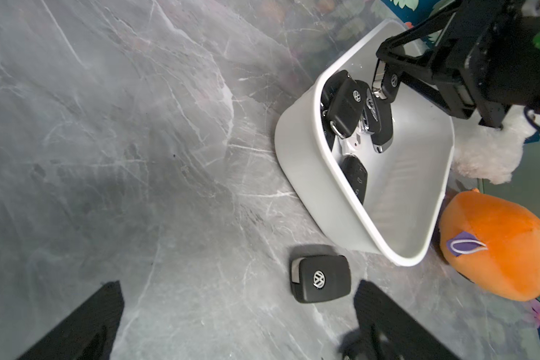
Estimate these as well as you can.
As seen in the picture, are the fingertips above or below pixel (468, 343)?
above
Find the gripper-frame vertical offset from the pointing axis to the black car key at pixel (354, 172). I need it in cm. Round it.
down by 4 cm
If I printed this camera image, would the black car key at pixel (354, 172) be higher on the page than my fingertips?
yes
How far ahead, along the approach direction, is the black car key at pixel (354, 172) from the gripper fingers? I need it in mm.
155 mm
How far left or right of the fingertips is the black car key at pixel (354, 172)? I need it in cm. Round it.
right by 12 cm
